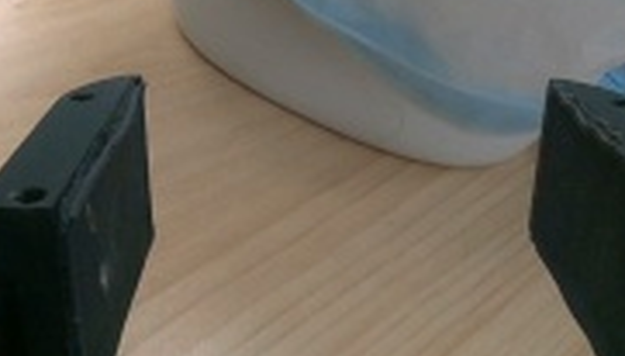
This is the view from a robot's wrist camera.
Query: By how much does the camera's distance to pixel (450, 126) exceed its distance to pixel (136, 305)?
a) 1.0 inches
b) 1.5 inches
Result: b) 1.5 inches
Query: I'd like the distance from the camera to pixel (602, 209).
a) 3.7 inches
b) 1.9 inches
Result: a) 3.7 inches
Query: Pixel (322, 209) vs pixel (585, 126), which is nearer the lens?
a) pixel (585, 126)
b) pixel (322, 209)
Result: a) pixel (585, 126)
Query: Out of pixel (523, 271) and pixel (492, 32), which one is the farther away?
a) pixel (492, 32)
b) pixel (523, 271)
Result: b) pixel (523, 271)
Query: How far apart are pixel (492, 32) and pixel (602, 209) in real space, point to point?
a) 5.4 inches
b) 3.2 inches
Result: a) 5.4 inches
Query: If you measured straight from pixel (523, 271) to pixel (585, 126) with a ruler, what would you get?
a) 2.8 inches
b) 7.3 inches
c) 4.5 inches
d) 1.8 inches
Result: b) 7.3 inches
